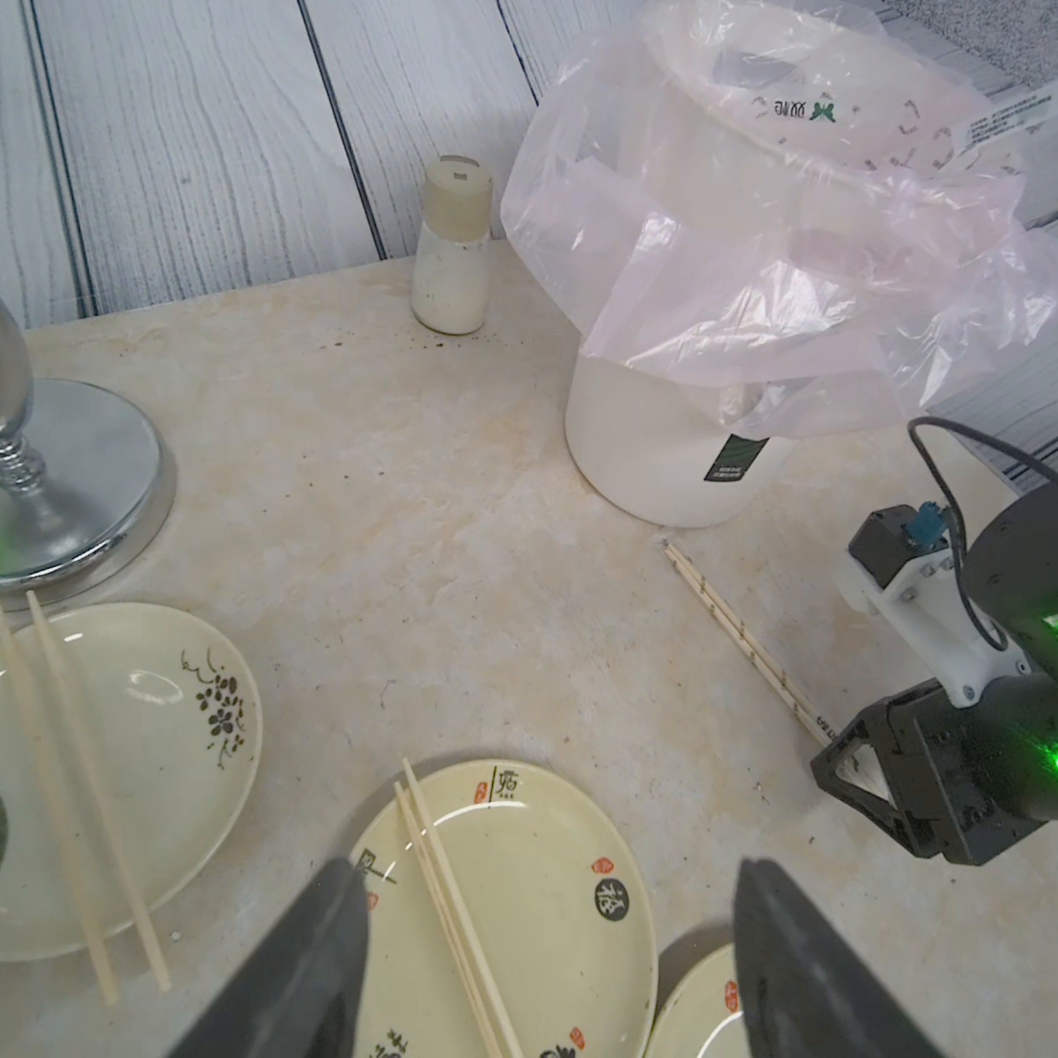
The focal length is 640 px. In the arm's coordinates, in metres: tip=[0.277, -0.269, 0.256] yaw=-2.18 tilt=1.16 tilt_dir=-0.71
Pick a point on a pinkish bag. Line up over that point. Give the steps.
Pinkish bag: at (713, 292)
Where the gripper would land: (417, 1007)
Gap right in the image ≈ 0.087 m
Gap up in the image ≈ 0.221 m
Image right, in the arm's axes = (cos(yaw), sin(yaw)) = (cos(-2.18), sin(-2.18)) = (-0.572, -0.820)
Image up, in the arm's axes = (-sin(yaw), cos(yaw)) = (0.820, -0.572)
Move = gap right × image right + gap up × image up = 0.087 × (-0.572, -0.820) + 0.221 × (0.820, -0.572) = (0.131, -0.198) m
New position = tip + move = (0.277, -0.269) + (0.131, -0.198) = (0.408, -0.467) m
Distance to move = √(0.131² + (-0.198)²) = 0.237 m
Lined up before moving (within 0.02 m)? 0.237 ≥ 0.02, so no
